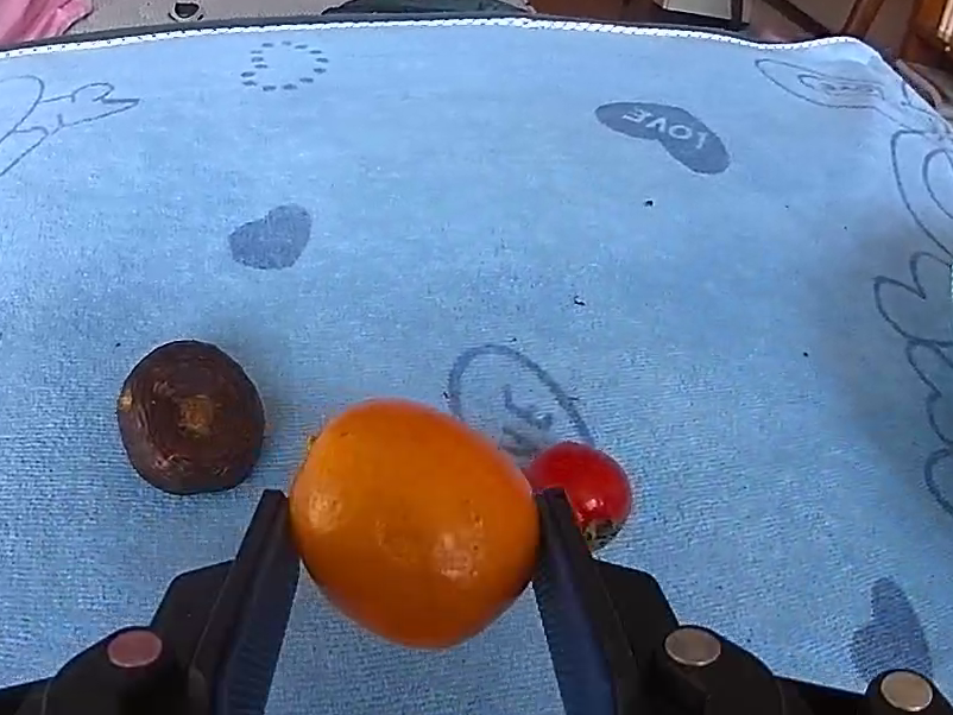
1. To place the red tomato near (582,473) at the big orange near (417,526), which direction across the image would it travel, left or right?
left
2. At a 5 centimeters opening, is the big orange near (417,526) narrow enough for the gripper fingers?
yes
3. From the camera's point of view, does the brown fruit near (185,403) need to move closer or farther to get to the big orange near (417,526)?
closer
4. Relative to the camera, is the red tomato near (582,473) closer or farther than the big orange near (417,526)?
farther
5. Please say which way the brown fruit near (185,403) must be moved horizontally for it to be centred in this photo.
right
